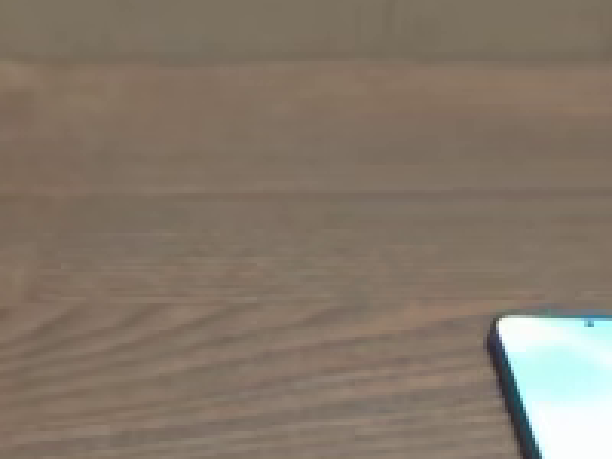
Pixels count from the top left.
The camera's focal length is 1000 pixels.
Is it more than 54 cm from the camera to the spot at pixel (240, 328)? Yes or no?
No

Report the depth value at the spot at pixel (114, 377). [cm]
Approximately 36.1 cm

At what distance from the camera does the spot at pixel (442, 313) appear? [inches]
Approximately 16.2 in

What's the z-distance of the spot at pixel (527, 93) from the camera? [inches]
Approximately 23.5 in

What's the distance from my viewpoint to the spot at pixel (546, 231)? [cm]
Approximately 47.0 cm

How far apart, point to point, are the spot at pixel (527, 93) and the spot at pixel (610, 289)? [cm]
Approximately 19.2 cm

